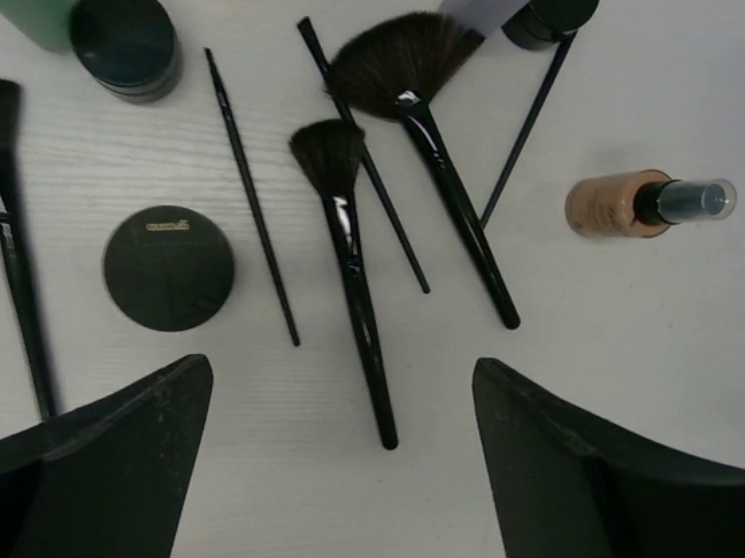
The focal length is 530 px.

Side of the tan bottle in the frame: right.
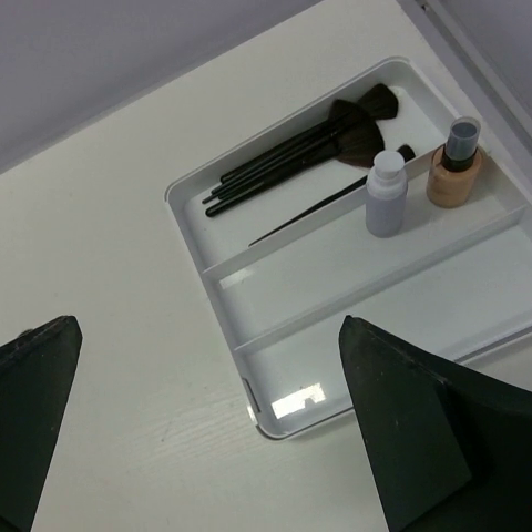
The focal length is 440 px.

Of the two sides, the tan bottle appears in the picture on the right.
